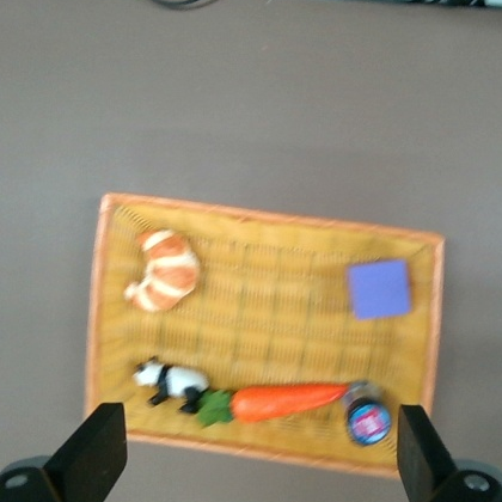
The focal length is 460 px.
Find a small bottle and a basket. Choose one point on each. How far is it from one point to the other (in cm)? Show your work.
Small bottle: at (367, 418), depth ≈ 50.1 cm
Basket: at (267, 317), depth ≈ 59.3 cm
Offset across the image ≈ 15.0 cm
Depth offset = 59.3 - 50.1 = 9.2 cm
Straight-line distance = sqrt(offset across the image^2 + depth offset^2) = sqrt(15.0^2 + 9.2^2) = 17.6 cm
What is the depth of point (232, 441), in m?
0.546
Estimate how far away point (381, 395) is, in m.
0.573
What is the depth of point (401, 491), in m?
0.595
